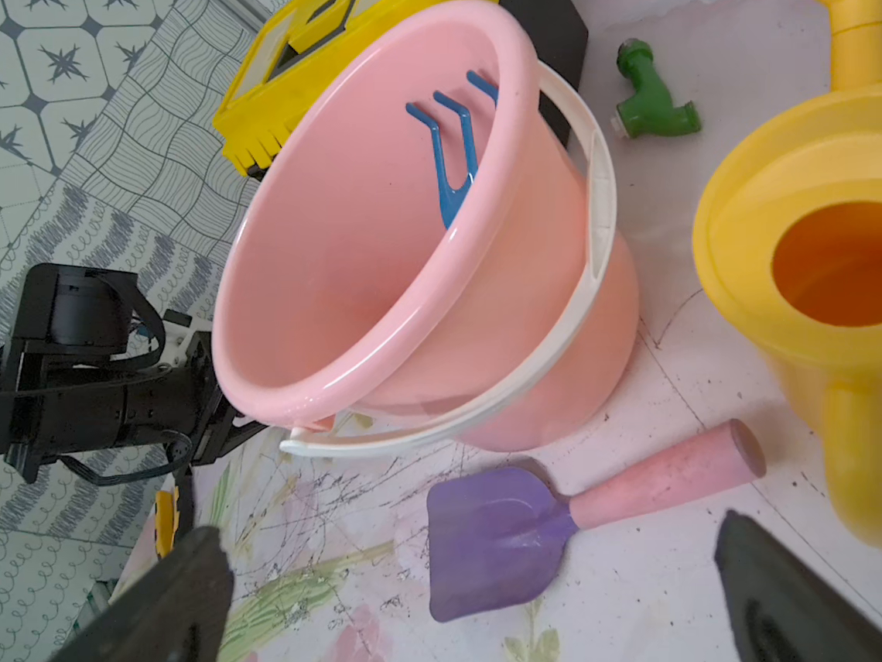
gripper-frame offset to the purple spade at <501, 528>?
2.0 cm right / 19.4 cm down / 15.3 cm forward.
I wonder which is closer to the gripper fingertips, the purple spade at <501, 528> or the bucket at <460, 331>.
The bucket.
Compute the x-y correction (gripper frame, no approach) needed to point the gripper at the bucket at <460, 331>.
0.4 cm left / 3.0 cm down.
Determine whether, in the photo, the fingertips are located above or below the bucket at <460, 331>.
Below.
